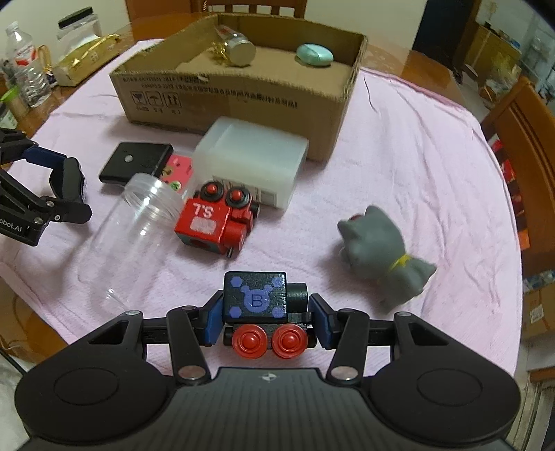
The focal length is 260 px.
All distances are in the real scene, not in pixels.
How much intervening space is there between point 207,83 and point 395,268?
0.690 feet

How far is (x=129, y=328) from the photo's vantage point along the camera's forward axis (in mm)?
77

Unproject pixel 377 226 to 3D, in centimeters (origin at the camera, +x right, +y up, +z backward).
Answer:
(7.6, 0.8, -16.9)

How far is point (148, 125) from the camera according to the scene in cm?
26.4

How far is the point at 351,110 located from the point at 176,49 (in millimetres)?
258

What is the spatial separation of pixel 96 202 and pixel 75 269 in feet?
0.23

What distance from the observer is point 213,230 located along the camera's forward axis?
0.579 feet

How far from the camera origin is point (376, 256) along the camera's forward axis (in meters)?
0.16

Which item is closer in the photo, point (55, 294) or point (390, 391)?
point (390, 391)

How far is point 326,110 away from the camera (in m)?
0.18

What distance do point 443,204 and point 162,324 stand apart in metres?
0.27

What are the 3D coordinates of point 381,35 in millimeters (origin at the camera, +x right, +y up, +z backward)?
(875, 1572, -1397)

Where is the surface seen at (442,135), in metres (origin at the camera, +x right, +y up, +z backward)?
(0.237, 0.140, -0.273)

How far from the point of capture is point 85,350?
0.183 feet

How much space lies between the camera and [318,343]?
170 millimetres

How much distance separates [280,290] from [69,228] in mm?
222

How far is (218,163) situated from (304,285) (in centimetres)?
11.6

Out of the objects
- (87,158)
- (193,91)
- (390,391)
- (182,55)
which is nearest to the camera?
(390,391)

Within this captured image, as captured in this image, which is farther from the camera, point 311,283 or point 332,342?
point 311,283

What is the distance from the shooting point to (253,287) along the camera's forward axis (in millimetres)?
128

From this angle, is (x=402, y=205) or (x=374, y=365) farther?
(x=402, y=205)

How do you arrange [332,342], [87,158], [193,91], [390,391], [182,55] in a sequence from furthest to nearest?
[182,55], [87,158], [193,91], [332,342], [390,391]

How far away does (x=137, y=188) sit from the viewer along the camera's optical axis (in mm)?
166
